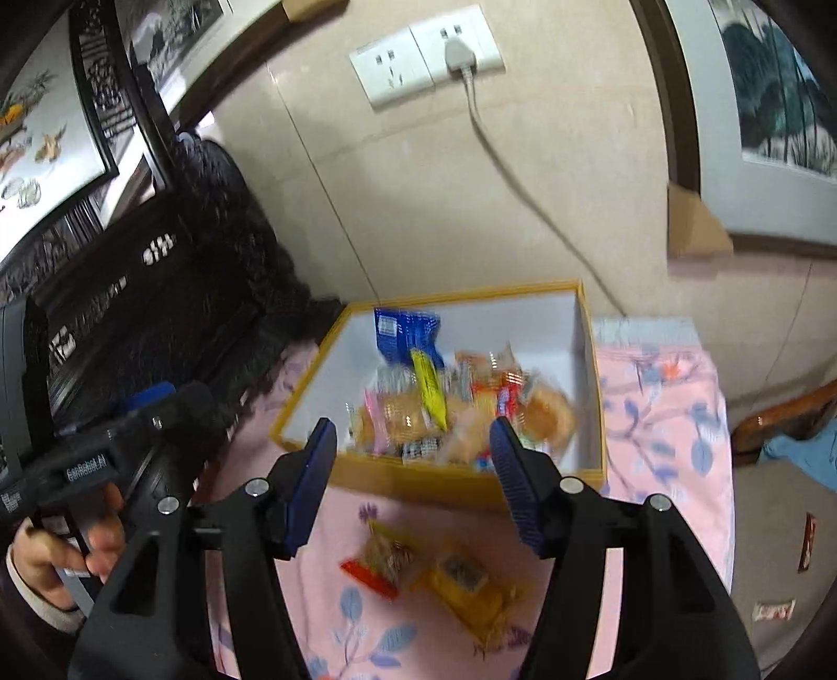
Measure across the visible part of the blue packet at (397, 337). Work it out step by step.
True size ~ 8.3 cm
Opposite edges: (376, 336), (434, 339)
Size in pixels = sqrt((434 - 376)**2 + (339 - 336)**2) = 58 px
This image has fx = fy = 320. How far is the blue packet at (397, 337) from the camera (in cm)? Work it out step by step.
Depth = focal length * true size / size in pixels = 320 * 8.3 / 58 = 45.8 cm
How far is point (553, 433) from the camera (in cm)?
29.6
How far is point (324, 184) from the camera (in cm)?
43.1
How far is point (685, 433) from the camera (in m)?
0.257
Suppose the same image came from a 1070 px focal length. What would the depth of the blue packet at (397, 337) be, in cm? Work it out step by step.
Depth = focal length * true size / size in pixels = 1070 * 8.3 / 58 = 153.1 cm
